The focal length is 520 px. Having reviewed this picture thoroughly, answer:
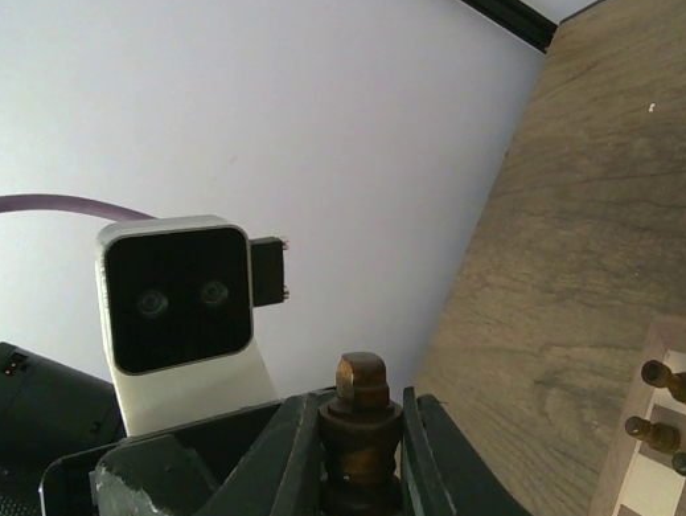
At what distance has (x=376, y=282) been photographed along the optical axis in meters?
0.676

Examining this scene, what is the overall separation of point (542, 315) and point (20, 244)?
0.545 meters

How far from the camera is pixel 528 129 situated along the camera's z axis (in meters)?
0.611

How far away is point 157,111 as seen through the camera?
595mm

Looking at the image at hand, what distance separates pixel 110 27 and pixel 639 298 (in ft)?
1.960

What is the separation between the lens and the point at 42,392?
0.682 ft

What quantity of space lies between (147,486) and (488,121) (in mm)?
679

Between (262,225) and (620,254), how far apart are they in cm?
39.5

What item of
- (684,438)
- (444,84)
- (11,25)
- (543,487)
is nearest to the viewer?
(684,438)

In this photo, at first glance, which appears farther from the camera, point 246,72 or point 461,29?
point 461,29

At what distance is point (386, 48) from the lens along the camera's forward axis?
0.661m

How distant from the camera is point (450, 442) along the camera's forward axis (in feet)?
0.234

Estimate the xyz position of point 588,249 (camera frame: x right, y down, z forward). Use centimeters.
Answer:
(21.1, -0.7, 43.6)

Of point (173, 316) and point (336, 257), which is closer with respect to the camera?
point (173, 316)

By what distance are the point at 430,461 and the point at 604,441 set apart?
0.344m

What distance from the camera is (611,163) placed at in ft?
1.481

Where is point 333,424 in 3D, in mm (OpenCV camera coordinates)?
(-1, 27, 86)

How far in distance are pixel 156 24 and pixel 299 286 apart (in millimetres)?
351

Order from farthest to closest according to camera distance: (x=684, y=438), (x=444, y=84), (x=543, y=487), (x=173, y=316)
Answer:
(x=444, y=84), (x=543, y=487), (x=684, y=438), (x=173, y=316)

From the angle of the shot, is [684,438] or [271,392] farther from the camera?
[684,438]

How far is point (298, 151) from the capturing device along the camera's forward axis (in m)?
0.640

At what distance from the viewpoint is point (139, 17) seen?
22.95 inches

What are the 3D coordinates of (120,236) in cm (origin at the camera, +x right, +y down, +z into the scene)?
(-6.1, -0.6, 14.3)
